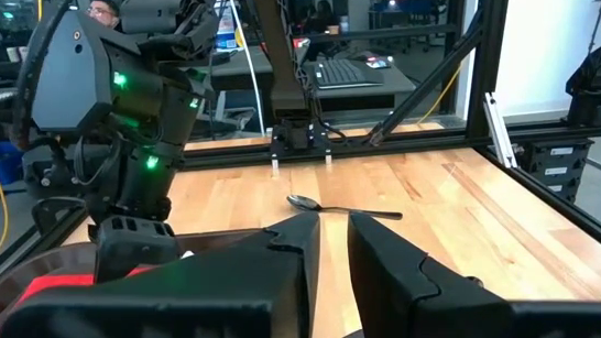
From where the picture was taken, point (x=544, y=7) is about 260.7 cm away.
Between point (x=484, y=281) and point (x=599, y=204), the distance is 213.4 cm.
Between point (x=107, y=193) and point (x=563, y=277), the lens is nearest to point (x=107, y=193).
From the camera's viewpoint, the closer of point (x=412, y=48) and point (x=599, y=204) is point (x=599, y=204).
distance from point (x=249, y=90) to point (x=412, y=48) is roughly 277.1 cm
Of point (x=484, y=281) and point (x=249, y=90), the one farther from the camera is point (x=249, y=90).
